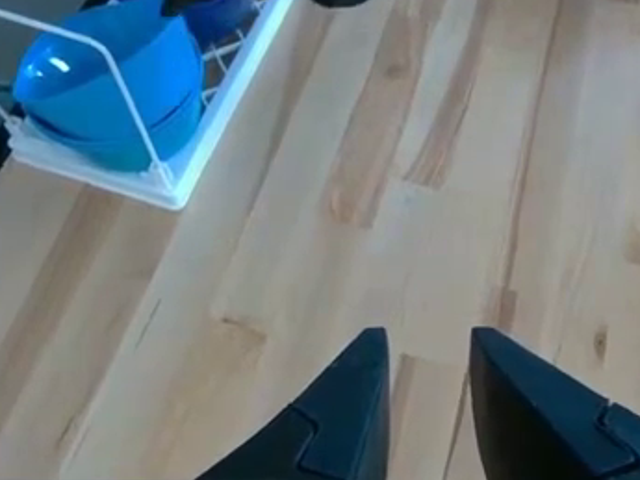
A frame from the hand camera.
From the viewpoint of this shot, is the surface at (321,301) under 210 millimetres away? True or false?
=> False
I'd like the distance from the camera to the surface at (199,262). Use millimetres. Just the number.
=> 426
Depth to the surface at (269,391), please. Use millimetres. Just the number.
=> 383
